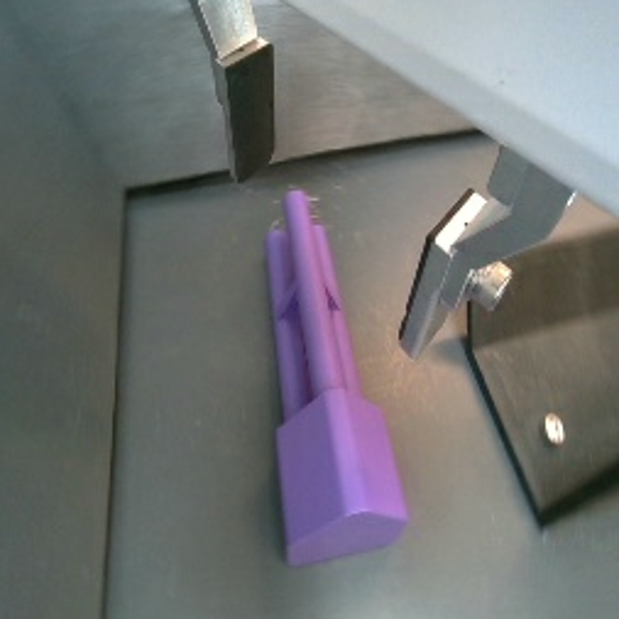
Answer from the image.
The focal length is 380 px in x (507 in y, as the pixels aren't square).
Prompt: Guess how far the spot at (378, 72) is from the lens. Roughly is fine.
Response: Roughly 12 in

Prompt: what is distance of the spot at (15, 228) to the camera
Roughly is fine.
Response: Roughly 8 in

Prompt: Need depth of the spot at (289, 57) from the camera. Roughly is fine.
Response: Roughly 11 in

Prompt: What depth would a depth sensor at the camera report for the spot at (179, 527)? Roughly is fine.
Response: Roughly 7 in

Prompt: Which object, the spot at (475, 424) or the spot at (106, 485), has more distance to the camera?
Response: The spot at (475, 424)

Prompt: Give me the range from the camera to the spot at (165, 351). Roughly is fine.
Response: Roughly 9 in

